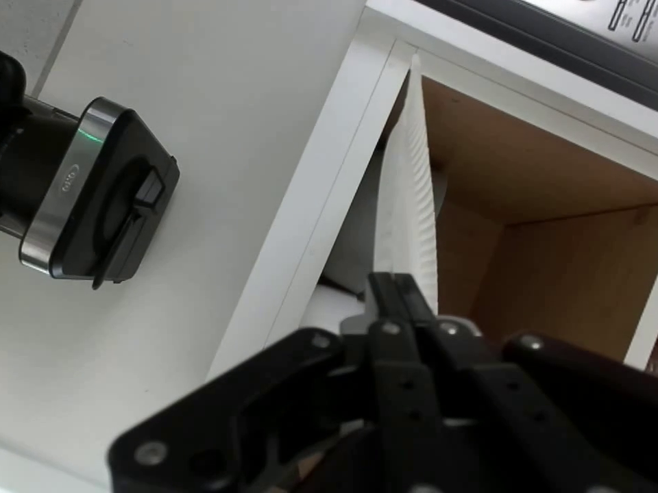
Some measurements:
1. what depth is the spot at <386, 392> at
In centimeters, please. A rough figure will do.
Roughly 9 centimeters from the viewpoint.
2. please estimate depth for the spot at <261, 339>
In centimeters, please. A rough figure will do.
About 38 centimeters.
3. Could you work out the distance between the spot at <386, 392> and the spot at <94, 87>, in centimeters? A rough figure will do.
Just about 75 centimeters.
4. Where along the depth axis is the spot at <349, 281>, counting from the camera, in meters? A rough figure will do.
Depth: 0.56 meters.
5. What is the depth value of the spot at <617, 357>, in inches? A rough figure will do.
About 16 inches.
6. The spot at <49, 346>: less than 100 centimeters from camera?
Yes.
